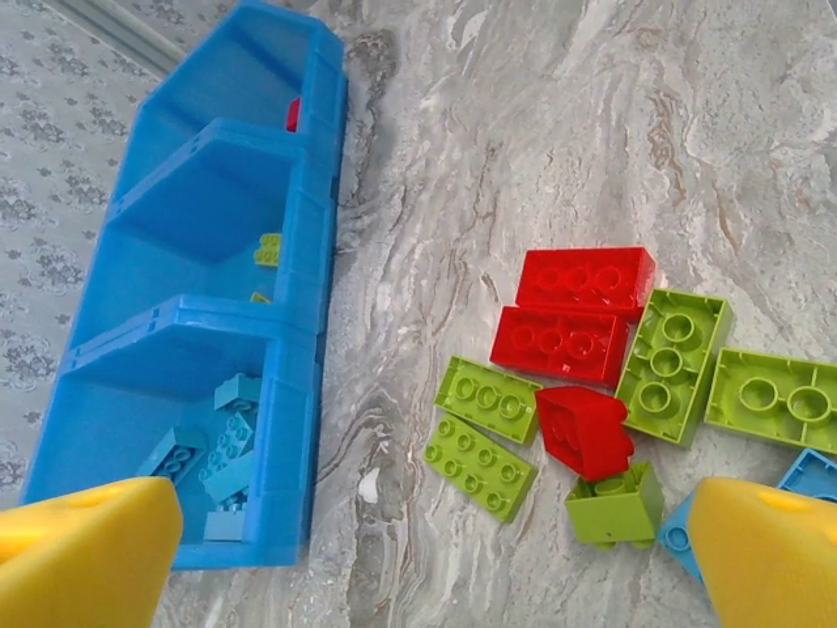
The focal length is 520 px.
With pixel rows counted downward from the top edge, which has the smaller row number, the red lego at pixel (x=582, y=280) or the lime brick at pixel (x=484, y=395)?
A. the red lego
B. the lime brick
A.
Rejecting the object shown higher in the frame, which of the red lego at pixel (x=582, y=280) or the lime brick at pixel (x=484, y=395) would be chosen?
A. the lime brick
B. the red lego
A.
